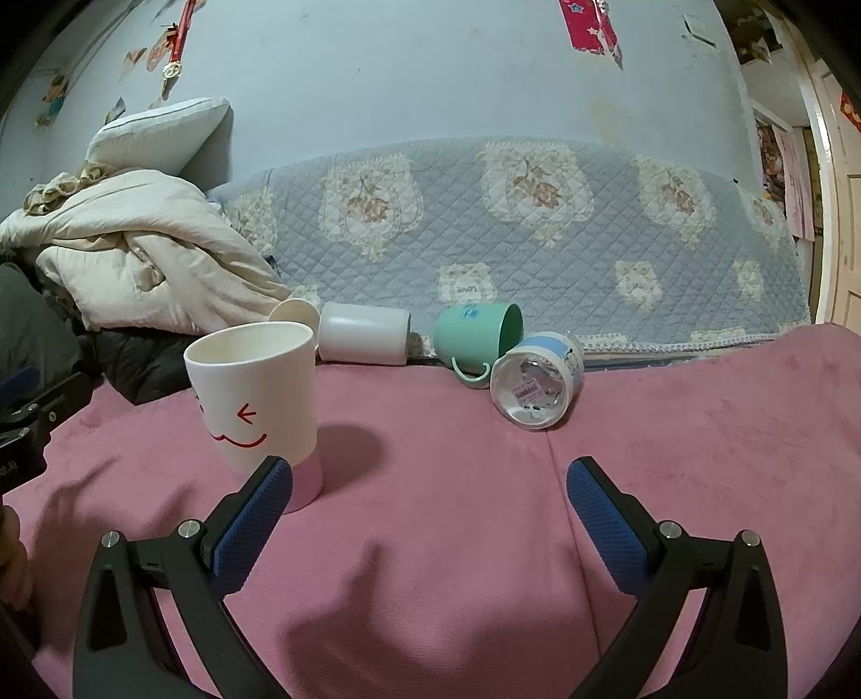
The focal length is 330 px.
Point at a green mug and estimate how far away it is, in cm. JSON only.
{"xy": [471, 336], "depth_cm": 36.4}
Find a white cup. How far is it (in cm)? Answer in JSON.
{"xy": [252, 375], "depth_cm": 13.9}
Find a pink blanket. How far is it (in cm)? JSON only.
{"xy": [440, 566], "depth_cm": 15.5}
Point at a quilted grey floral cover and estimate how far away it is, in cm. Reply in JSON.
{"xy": [617, 248], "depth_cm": 46.2}
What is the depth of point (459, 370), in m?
0.368
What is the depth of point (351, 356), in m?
0.404
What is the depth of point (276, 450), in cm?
16.0
